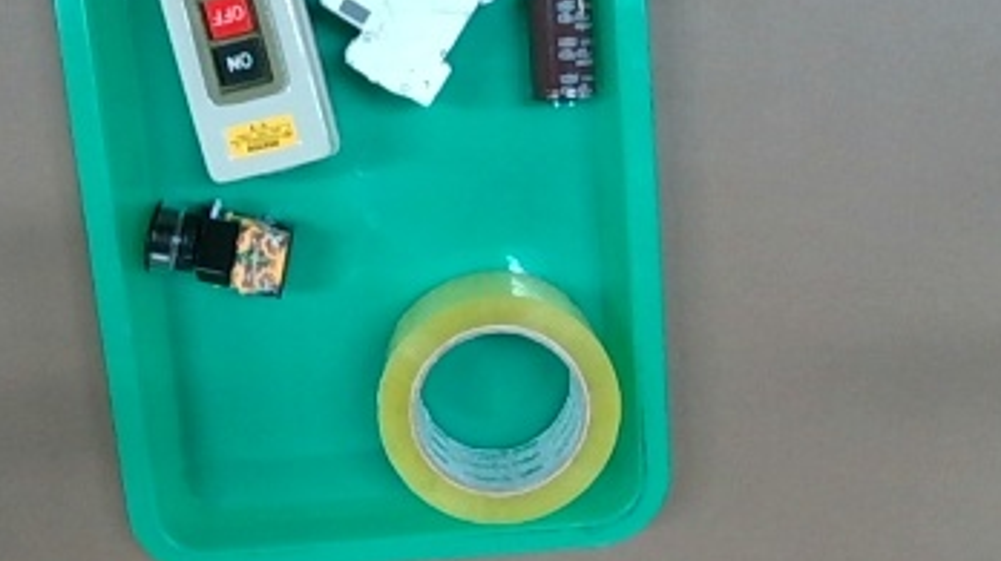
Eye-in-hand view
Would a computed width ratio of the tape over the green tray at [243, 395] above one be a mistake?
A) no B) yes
B) yes
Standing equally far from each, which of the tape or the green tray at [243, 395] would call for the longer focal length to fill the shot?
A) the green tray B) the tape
B) the tape
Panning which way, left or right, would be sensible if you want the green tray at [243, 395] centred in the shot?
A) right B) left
B) left
